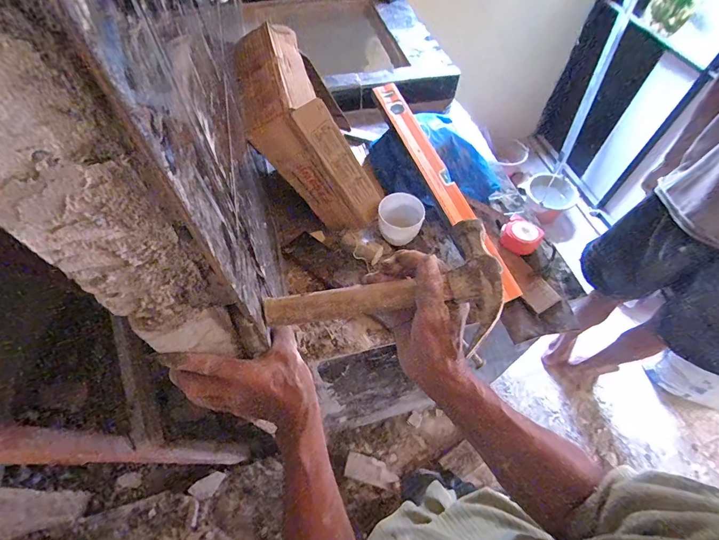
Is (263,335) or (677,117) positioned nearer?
(263,335)

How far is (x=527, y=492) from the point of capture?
0.345m

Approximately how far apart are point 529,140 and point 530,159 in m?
0.236

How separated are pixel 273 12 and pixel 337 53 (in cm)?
33.8

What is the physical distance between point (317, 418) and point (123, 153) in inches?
11.99

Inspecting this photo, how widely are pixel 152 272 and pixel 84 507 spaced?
4.544ft

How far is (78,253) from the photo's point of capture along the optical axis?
8.18 inches

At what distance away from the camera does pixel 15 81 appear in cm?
13.2

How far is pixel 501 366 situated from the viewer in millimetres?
1324

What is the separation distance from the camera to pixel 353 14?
4.739ft

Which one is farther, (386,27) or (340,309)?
(386,27)

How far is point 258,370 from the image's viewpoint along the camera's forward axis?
36.2 cm

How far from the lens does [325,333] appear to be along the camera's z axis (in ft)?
2.157

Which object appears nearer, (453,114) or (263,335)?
(263,335)

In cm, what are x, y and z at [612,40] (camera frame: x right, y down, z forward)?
(108.5, -98.4, 153.6)

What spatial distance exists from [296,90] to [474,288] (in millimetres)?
467

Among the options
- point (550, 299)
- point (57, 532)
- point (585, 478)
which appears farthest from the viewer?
point (57, 532)

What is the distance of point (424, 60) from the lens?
1.120m

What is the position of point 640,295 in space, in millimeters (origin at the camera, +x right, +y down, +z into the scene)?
(803, 72, 1024)

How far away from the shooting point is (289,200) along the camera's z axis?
2.474ft

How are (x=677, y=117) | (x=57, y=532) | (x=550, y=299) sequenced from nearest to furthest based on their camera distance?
(x=550, y=299) < (x=57, y=532) < (x=677, y=117)

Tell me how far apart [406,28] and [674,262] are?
1077mm

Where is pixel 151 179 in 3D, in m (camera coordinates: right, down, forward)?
(-0.104, -0.045, 0.179)
